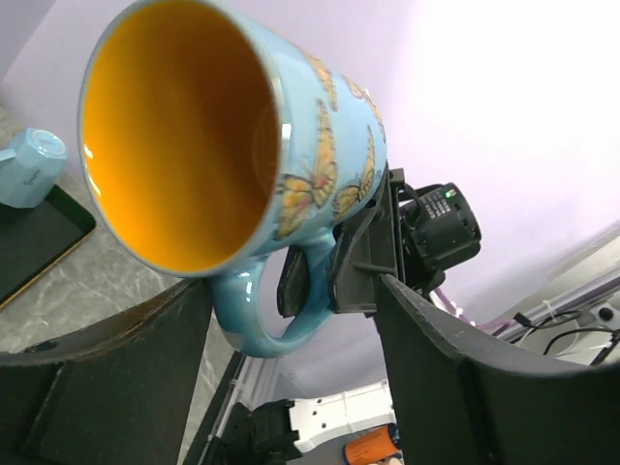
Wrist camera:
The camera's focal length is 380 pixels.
How far does the small pale-blue cup at [28, 168] lie from the point of view of this shot (metres)? 0.541 m
Is the handle at [262, 325] more than 0.2 m from where the picture was taken? Yes or no? no
Would the spot at pixel [89, 380] be farther from the viewpoint than the spot at pixel [115, 299]? Yes or no? no
Which one's nearer, the spot at pixel [311, 286] or the spot at pixel [301, 357]? the spot at pixel [311, 286]
